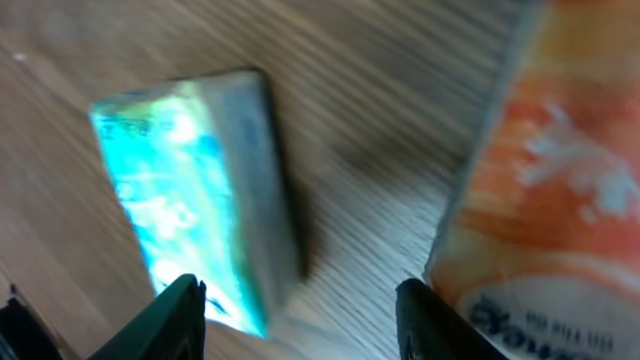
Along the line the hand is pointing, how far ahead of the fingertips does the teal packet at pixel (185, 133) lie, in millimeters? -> 31 millimeters
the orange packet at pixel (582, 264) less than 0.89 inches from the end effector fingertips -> Nope
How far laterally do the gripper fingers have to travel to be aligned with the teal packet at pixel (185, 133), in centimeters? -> 3.3 centimeters to the left
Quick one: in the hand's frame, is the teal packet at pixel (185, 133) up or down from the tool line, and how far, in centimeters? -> 2.7 centimeters up
